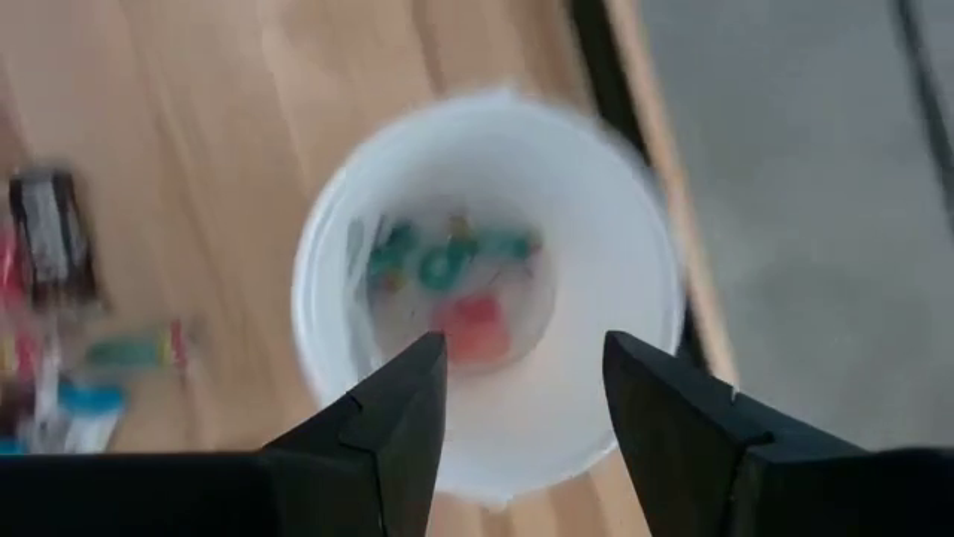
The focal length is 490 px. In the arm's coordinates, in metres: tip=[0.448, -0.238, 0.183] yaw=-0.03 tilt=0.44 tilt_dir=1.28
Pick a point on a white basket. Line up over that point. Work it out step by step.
White basket: pixel (485, 291)
Where the gripper would land: (467, 320)
Error right in the image ≈ 0.010 m
Error up in the image ≈ 0.017 m
Image right, in the arm's axes = (cos(yaw), sin(yaw)) = (cos(-0.03), sin(-0.03)) = (1.000, -0.030)
Image up, in the arm's axes = (-sin(yaw), cos(yaw)) = (0.030, 1.000)
Move = error right × image right + error up × image up = 0.010 × (1.000, -0.030) + 0.017 × (0.030, 1.000) = (0.011, 0.017) m
New position = tip + move = (0.448, -0.238) + (0.011, 0.017) = (0.459, -0.221) m
Length of the move = √(0.011² + 0.017²) = 0.02025 m
Lined up before moving (within 0.02 m)? 0.02025 ≥ 0.02, so no
